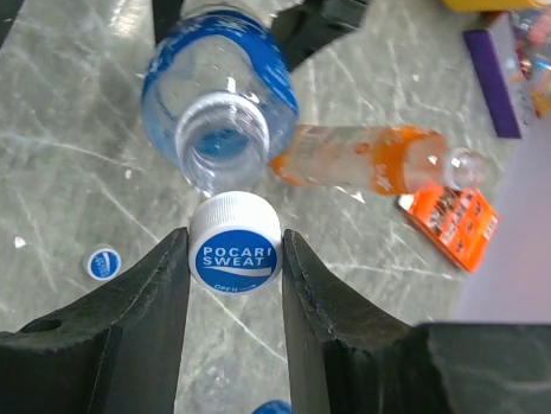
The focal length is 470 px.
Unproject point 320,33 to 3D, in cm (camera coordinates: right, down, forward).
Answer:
(2.2, -8.6, 22.9)

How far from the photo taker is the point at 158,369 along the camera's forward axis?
10.2 centimetres

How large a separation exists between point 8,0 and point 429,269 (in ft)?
2.027

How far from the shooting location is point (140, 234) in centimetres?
43.5

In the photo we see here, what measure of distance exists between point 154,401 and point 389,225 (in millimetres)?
565

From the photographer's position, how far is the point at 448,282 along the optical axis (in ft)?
2.412

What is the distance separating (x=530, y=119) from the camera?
0.717 meters

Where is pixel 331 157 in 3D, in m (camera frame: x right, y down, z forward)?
(0.049, -0.045, 0.418)

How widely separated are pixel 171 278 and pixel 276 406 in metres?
0.360

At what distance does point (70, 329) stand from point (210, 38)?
128mm

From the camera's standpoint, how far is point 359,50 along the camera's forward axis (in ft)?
1.800

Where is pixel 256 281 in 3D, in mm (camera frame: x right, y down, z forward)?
(-6, 22, 143)

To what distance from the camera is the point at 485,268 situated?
768mm

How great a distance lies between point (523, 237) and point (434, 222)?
0.192 metres

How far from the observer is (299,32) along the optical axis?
234mm

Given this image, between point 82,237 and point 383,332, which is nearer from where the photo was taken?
point 383,332

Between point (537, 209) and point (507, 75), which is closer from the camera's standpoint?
point (507, 75)

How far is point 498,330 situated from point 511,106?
29.29 inches

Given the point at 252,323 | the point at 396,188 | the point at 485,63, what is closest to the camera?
the point at 396,188

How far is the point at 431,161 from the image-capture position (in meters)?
0.351

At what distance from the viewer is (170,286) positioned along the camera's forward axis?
11.1cm

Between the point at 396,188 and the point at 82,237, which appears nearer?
the point at 396,188

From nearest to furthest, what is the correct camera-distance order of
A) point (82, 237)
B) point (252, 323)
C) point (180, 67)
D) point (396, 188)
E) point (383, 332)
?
point (383, 332) < point (180, 67) < point (396, 188) < point (82, 237) < point (252, 323)
